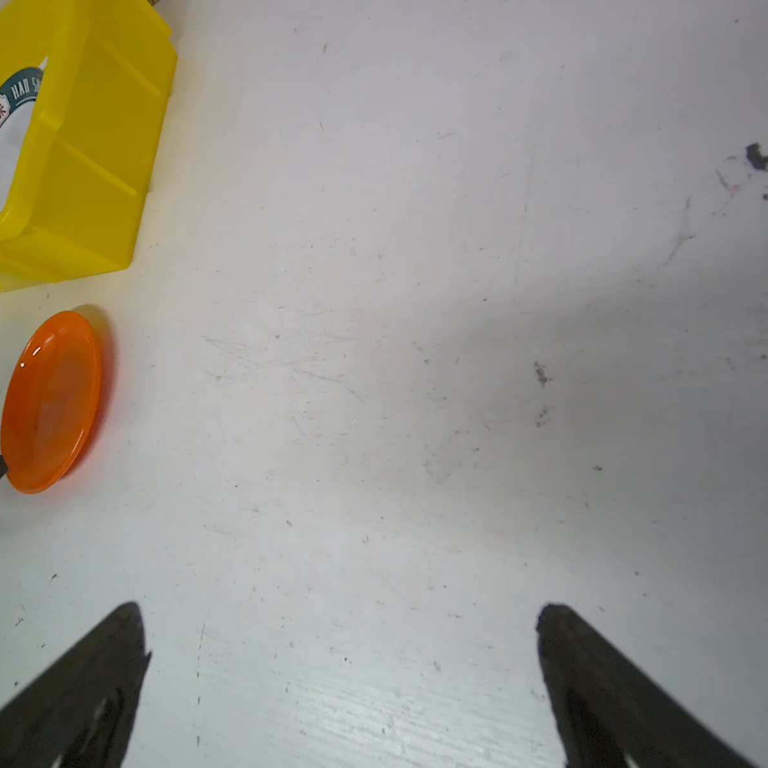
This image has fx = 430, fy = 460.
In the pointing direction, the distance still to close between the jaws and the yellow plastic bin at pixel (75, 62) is 32.7 cm.
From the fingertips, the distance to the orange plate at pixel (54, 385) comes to 41.0 cm.
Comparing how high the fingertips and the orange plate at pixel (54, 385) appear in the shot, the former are lower.
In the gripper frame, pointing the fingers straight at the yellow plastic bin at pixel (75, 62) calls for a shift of 19.1 cm to the left and 14.2 cm up.
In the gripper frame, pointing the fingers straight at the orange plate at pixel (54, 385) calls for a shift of 26.2 cm to the left and 9.8 cm down.
